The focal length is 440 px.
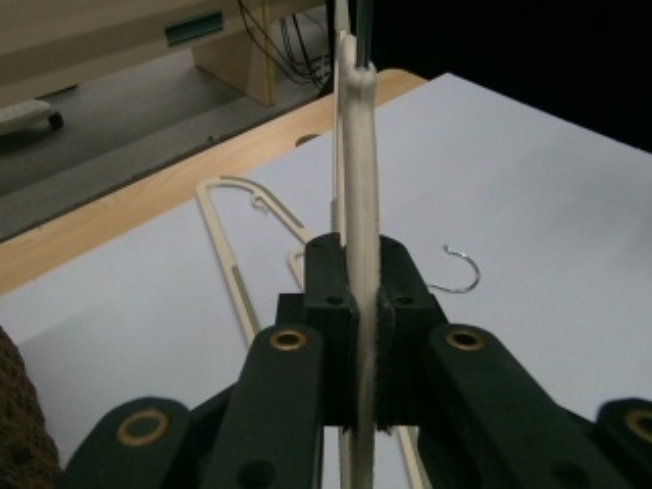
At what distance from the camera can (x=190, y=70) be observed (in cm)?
201.1

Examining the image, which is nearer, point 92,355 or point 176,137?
point 92,355

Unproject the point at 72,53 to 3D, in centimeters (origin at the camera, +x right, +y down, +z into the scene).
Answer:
(-72.8, -54.7, 121.9)

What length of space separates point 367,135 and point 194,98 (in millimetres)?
1930

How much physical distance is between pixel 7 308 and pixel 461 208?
0.420 meters

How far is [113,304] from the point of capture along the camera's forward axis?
0.356 meters

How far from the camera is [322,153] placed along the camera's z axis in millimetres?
511

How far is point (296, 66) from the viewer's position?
1.851 meters

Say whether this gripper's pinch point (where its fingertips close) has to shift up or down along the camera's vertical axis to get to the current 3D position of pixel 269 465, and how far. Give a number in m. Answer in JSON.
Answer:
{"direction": "down", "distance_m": 0.017}

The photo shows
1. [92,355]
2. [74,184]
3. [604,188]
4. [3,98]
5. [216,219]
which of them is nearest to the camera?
[92,355]

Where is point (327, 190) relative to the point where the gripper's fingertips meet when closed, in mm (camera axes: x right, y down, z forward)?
(-4, -63, 350)

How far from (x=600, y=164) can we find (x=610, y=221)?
0.099m

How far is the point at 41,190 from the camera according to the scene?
1397mm

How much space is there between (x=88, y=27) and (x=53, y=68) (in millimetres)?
152

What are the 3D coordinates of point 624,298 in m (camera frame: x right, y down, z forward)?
(0.244, 0.044, 0.371)

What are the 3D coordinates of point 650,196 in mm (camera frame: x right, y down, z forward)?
(331, -49, 464)

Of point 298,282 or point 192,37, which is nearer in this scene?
point 298,282

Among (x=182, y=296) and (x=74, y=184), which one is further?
(x=74, y=184)

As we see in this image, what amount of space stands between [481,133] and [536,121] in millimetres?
81

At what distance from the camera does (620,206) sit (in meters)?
0.452

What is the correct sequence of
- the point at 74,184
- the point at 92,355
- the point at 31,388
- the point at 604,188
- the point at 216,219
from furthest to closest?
the point at 74,184 → the point at 604,188 → the point at 216,219 → the point at 92,355 → the point at 31,388

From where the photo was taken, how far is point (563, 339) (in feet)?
1.122

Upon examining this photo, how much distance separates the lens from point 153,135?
5.338 feet

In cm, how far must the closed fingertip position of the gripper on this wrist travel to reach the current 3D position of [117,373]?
26.8

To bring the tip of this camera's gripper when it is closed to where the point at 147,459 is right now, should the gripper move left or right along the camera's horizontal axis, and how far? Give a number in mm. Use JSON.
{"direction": "left", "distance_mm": 25}

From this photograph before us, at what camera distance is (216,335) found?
33.7 cm

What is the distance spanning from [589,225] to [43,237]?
54.0 cm
